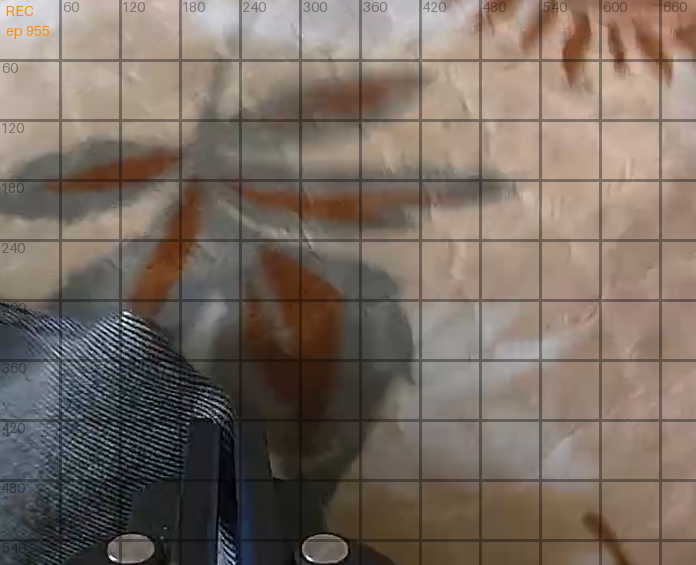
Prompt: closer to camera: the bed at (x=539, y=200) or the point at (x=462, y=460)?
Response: the point at (x=462, y=460)

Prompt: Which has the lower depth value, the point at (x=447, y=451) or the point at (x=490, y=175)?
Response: the point at (x=447, y=451)

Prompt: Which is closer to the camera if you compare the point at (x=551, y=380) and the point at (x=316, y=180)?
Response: the point at (x=551, y=380)

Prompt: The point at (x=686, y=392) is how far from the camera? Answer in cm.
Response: 14 cm

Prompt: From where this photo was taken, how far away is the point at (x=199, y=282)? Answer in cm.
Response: 16 cm

